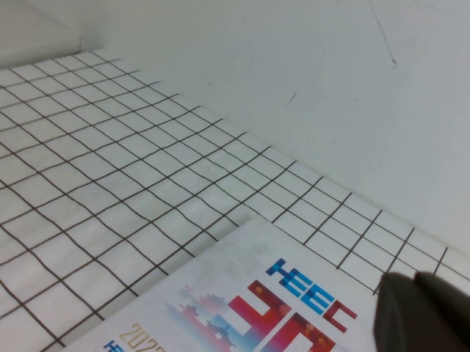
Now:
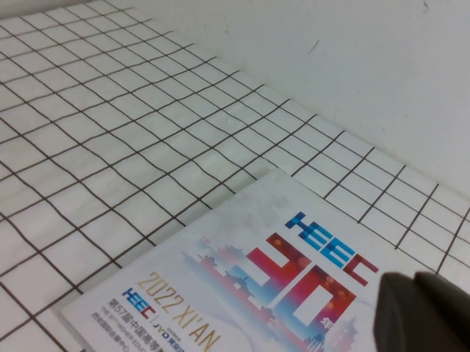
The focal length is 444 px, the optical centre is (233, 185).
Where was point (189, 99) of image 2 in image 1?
[173, 147]
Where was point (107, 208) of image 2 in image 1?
[90, 258]
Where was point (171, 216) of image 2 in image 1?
[154, 265]
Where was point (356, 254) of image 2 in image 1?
[335, 300]
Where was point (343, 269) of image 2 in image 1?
[322, 316]
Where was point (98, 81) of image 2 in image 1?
[84, 131]
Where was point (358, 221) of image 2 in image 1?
[337, 267]
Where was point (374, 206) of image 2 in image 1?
[353, 251]
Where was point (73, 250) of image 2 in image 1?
[55, 302]
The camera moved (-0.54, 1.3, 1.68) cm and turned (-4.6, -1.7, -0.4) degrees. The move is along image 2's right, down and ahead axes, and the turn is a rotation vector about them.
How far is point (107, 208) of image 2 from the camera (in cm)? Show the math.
In image 1: (90, 258)
Lens distortion: small
With the camera's turn undone = (90, 258) rotated by (4.6, 1.7, 0.4) degrees = (105, 220)
Disparity in y = 220 − 208 = 12 px
Pixels from centre = 220 − 185 = 35 px
Depth = (focal length × move down − pixels from centre × move ahead) ÷ disparity = (444 × 1.3 − 35 × 1.68) ÷ 12 = (577.2 − 58.8) ÷ 12 = 518.4 ÷ 12 = 43.2 cm
